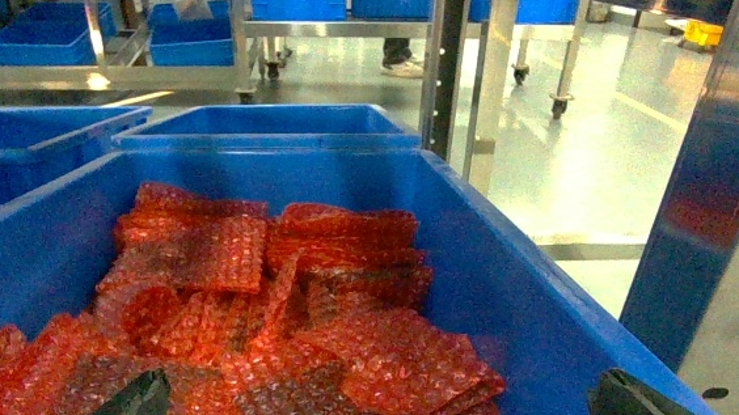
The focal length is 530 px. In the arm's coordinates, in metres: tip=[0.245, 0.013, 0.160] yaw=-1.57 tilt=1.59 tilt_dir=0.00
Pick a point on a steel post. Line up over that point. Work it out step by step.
Steel post: pixel (705, 202)
Where the gripper would land: below the picture
Gap right in the picture: about 0.158 m
Gap up in the picture: about 0.145 m
Picture right, in the arm's axes = (cos(yaw), sin(yaw)) = (cos(-1.57), sin(-1.57)) = (0.001, -1.000)
Picture up, in the arm's axes = (-sin(yaw), cos(yaw)) = (1.000, 0.001)
Move = gap right * picture right + gap up * picture up = 0.158 * (0.001, -1.000) + 0.145 * (1.000, 0.001) = (0.145, -0.158) m
New position = tip + move = (0.245, 0.013) + (0.145, -0.158) = (0.390, -0.145) m
Distance to move = sqrt(0.145^2 + (-0.158)^2) = 0.214 m
Lined up before the move (within 0.02 m)? 0.214 >= 0.02, so no
